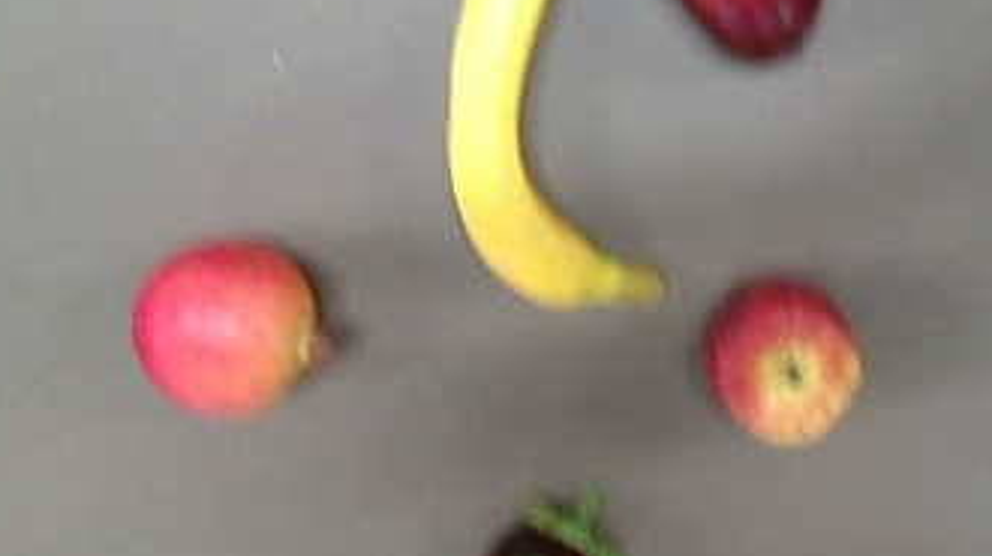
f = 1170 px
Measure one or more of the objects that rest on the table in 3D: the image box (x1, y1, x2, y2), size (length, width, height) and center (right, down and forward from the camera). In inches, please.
- red apple: [132, 237, 331, 418], [2.9, 2.7, 2.8], [-4.4, 0.6, 21.1] in
- red apple: [703, 276, 863, 448], [2.6, 2.4, 2.7], [4.9, 1.1, 20.5] in

